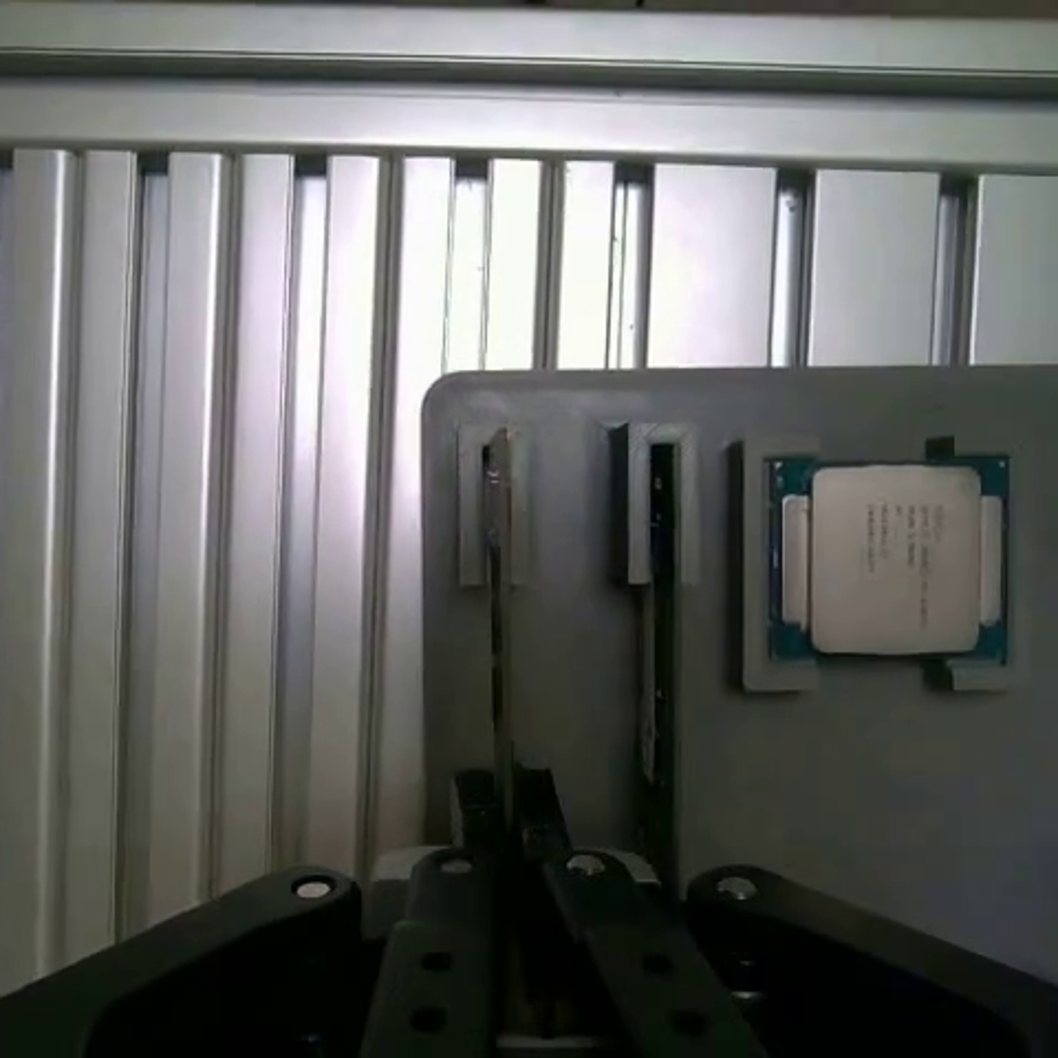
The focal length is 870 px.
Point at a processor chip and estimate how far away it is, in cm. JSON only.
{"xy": [889, 558], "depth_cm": 19.1}
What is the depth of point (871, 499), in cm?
19.1
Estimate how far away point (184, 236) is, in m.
0.217
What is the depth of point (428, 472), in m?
0.211
